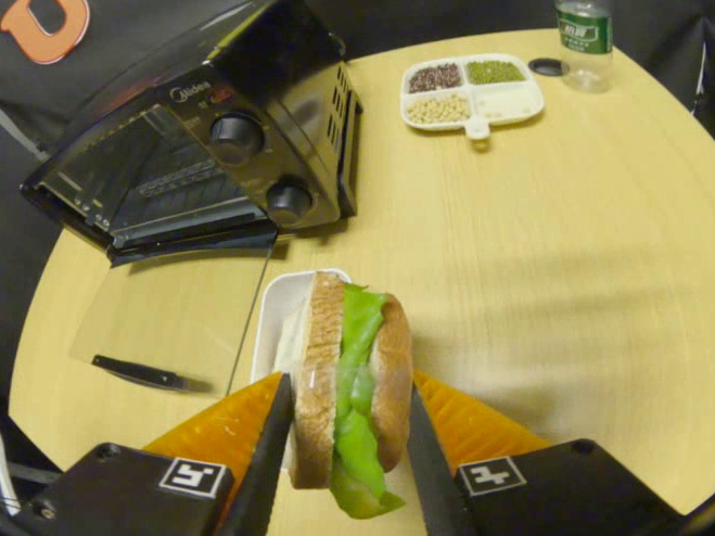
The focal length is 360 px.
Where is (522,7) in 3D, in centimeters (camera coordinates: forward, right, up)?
(35.9, 28.3, 47.1)

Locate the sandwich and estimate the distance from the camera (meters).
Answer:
[350, 385], 0.120 meters

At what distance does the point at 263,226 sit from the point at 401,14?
1.479 feet

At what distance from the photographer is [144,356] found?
1.207ft

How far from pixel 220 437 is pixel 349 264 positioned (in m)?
0.243

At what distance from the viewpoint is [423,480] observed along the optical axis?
9.1 cm

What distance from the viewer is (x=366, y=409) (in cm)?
11.6

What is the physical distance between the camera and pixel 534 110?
1.008 feet

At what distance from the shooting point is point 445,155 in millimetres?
338

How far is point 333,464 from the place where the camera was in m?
0.108

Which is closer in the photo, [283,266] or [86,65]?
[283,266]

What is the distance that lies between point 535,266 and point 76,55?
35.34 inches

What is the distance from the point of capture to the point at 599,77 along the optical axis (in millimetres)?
274

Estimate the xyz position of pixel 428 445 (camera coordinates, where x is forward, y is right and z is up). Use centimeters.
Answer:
(9.6, 2.3, -6.5)

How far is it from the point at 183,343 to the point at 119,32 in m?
0.655

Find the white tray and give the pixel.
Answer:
(282,304)

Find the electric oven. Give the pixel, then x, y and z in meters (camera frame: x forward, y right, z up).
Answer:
[206, 141], at (0.218, -0.109, 0.102)

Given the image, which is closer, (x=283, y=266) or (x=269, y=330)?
(x=269, y=330)

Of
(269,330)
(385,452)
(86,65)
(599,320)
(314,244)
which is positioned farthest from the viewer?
(86,65)

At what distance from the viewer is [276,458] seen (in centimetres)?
9.5

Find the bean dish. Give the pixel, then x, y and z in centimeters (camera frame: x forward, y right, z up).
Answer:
[472, 92], at (34.9, 14.2, 23.3)
